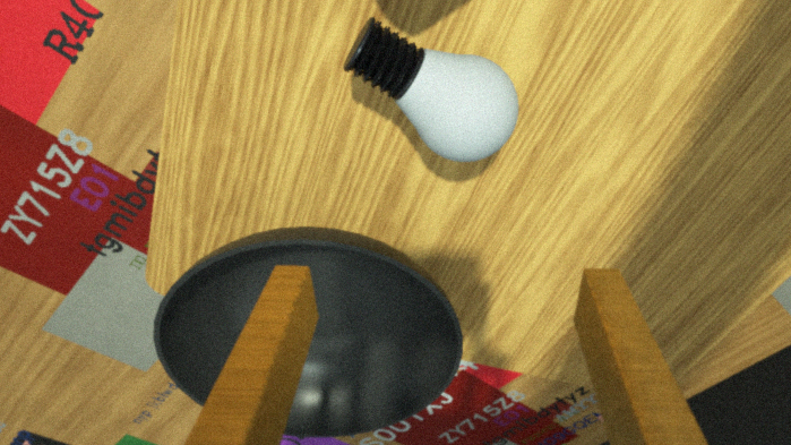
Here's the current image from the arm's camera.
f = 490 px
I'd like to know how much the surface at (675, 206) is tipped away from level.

Roughly 0°

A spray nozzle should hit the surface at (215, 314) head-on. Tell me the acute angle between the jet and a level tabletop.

Roughly 52°

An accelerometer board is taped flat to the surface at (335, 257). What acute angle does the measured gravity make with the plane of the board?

Roughly 86°

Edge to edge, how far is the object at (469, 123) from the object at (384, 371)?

Roughly 2 inches

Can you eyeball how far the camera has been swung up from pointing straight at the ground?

Roughly 37°

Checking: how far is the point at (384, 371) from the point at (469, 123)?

Roughly 8 inches

